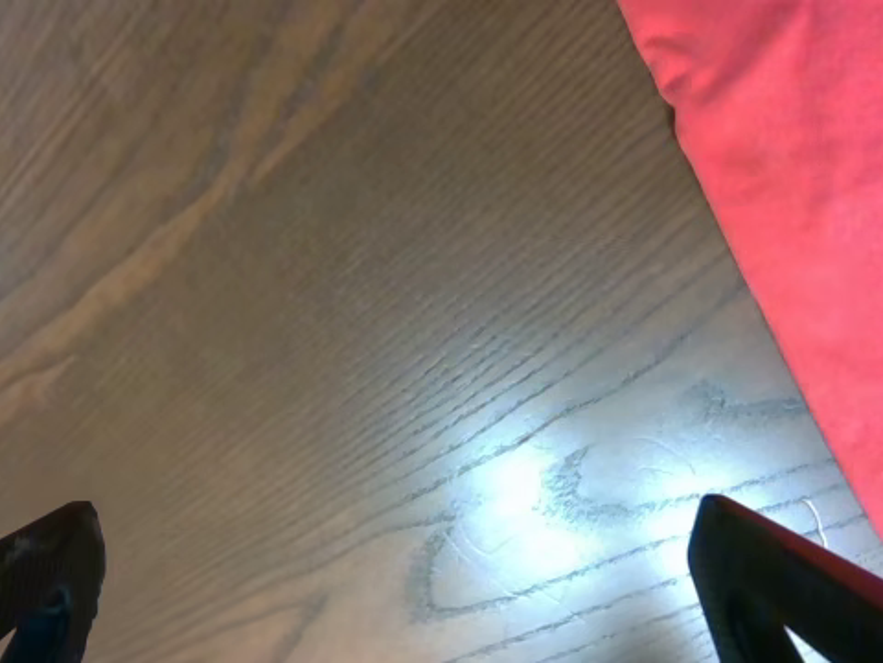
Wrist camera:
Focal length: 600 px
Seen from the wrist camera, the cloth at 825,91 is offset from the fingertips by 14.6 centimetres right.
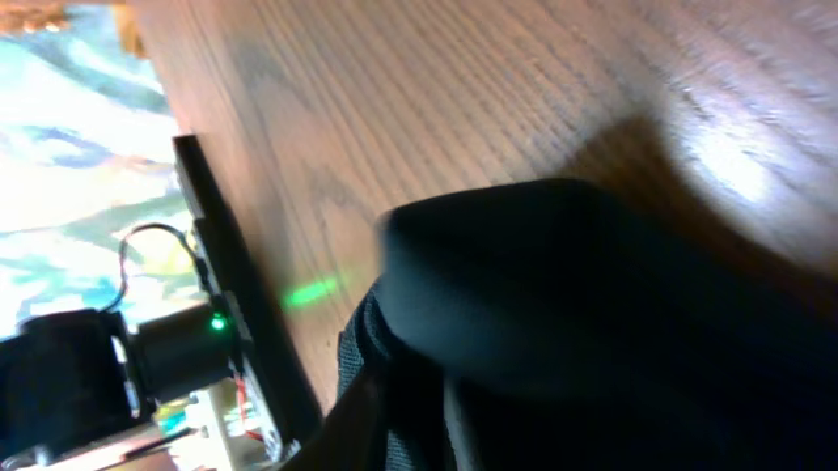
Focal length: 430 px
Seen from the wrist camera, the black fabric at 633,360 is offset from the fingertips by 3.4 centimetres right.
